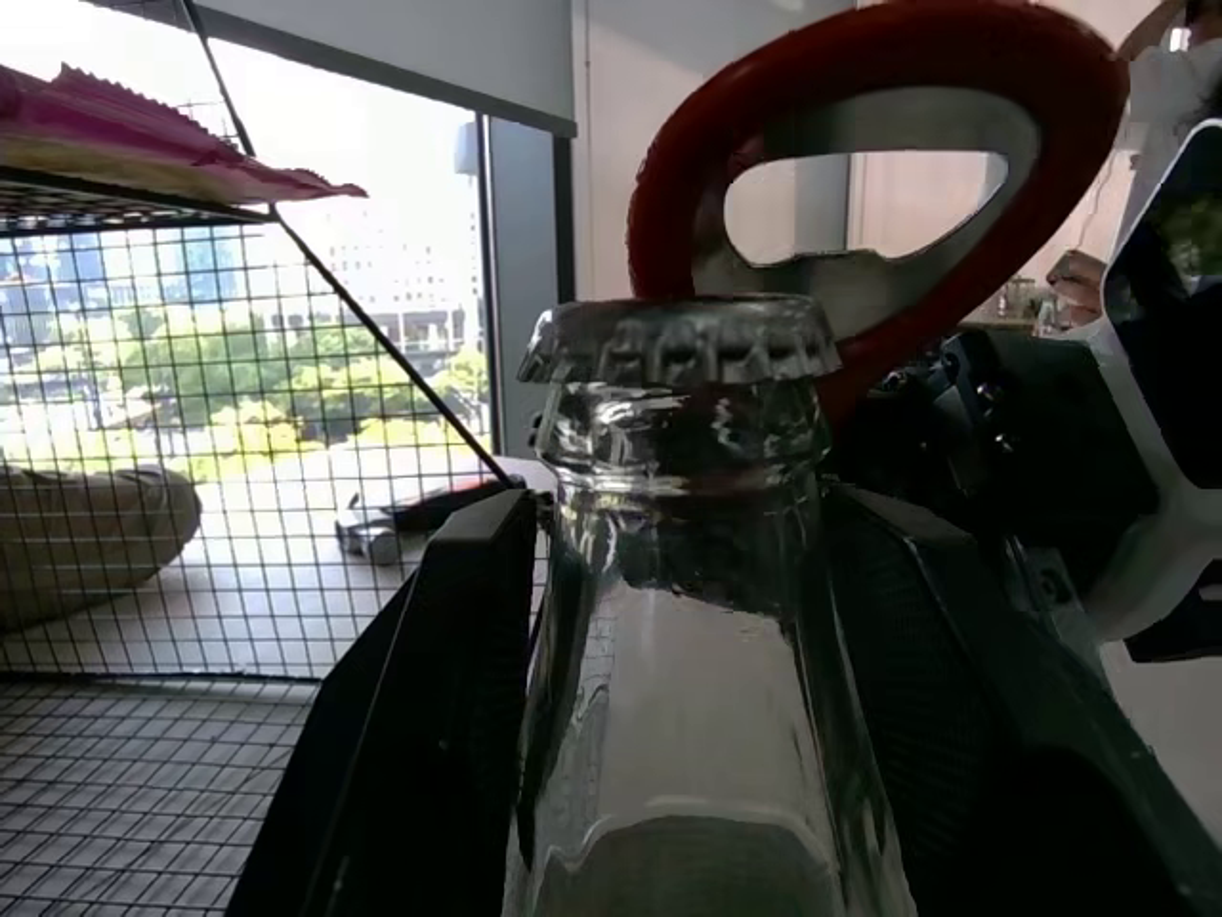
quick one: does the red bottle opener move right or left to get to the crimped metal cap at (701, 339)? Left.
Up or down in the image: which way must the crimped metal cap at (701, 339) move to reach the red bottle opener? Up.
